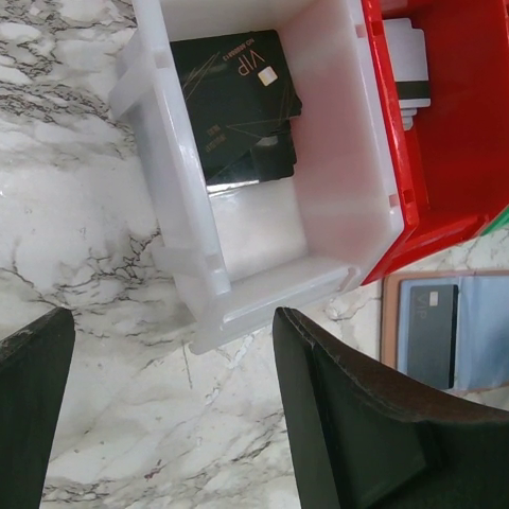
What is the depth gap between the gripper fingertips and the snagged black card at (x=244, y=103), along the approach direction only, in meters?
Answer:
About 0.156 m.
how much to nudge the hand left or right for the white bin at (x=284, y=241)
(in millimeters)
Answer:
67 mm right.
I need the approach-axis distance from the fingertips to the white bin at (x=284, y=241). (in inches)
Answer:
About 5.0 in.
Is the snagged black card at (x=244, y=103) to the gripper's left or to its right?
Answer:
Right.
